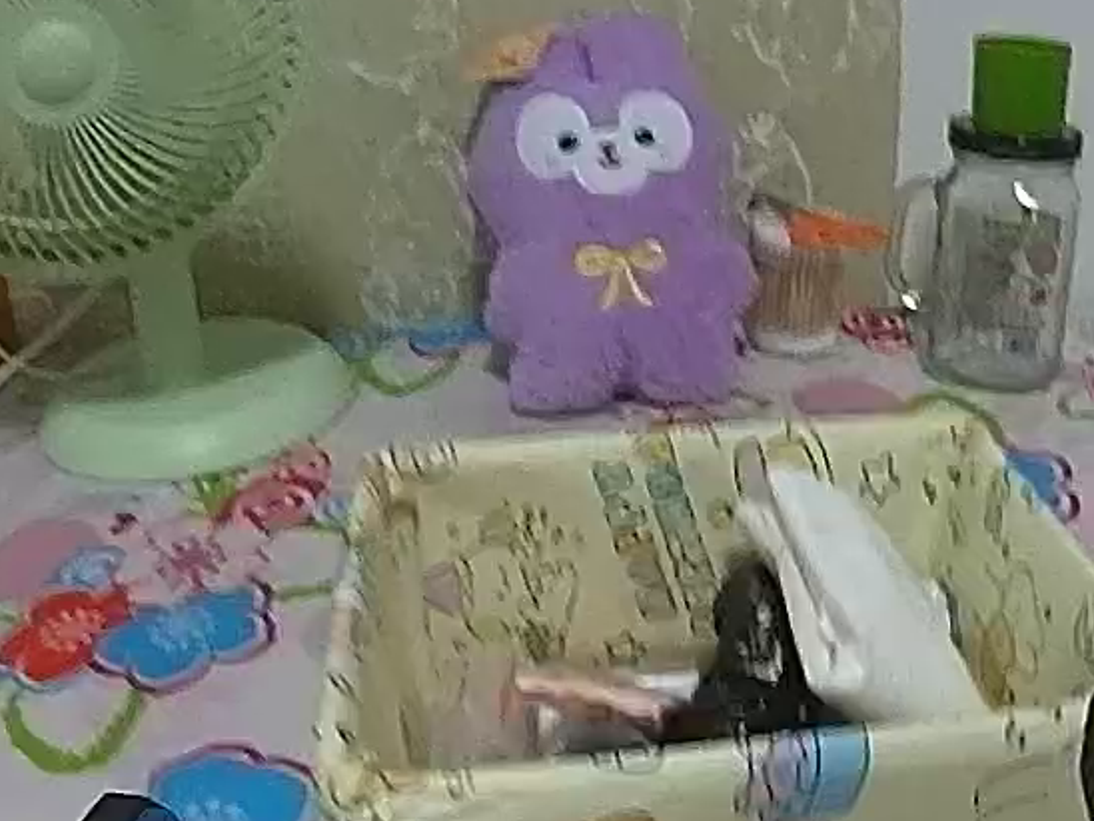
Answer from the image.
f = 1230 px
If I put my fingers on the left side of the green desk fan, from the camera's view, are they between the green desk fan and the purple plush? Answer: no
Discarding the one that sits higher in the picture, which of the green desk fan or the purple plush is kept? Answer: the purple plush
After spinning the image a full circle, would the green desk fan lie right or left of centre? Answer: left
